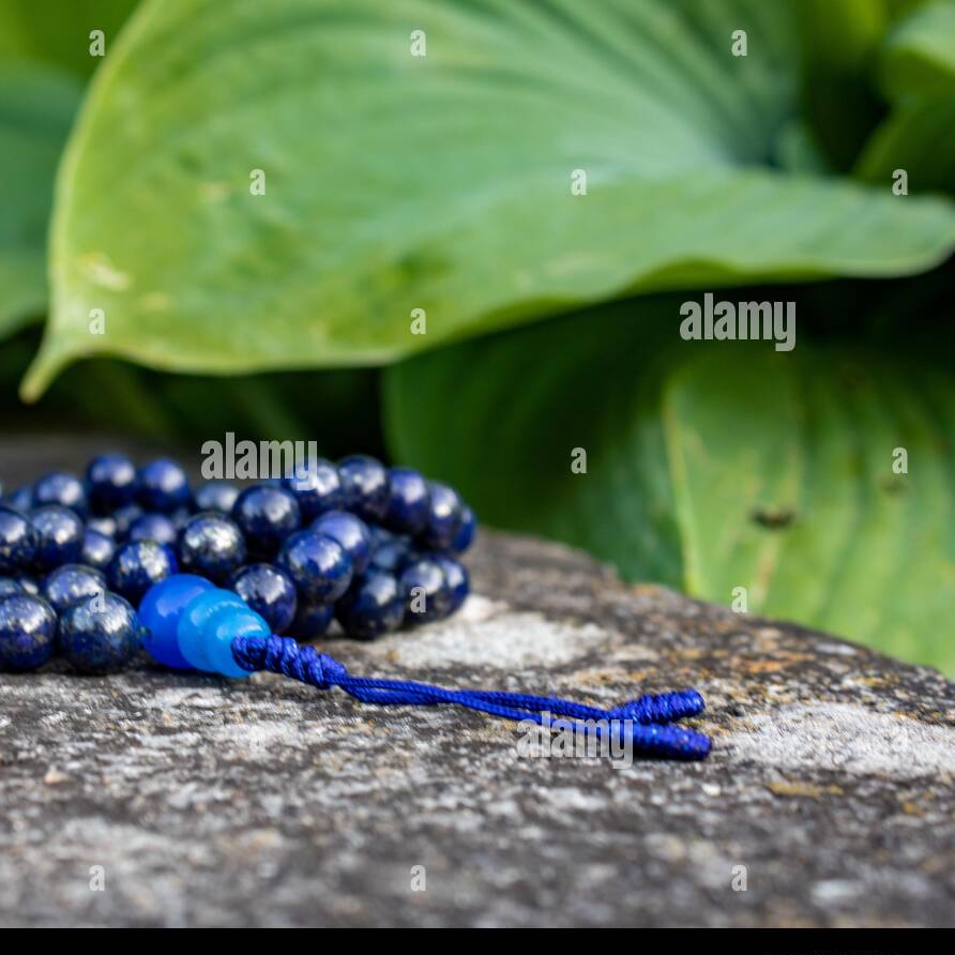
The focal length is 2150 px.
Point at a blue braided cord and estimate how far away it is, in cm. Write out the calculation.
Position in the image: (486, 703)
Edge pixels: (231, 649), (708, 737)
Span in pixels = sqrt((708 - 231)^2 + (737 - 649)^2) = 485 px
Actual span ≈ 5.2 cm
Distance = focal length * actual span / span in pixels = 2150 * 5.2 / 485 = 23.1 cm
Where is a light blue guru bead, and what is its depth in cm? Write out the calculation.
Position in the image: (197, 625)
Edge pixels: (139, 609), (267, 635)
Span in pixels = sqrt((267 - 139)^2 + (635 - 609)^2) = 131 px
Actual span ≈ 1.5 cm
Distance = focal length * actual span / span in pixels = 2150 * 1.5 / 131 = 24.6 cm
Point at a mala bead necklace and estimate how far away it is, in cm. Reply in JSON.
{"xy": [121, 579], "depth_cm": 25.5}
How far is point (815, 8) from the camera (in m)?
0.354
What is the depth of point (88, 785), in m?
0.212
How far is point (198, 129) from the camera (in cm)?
34.6
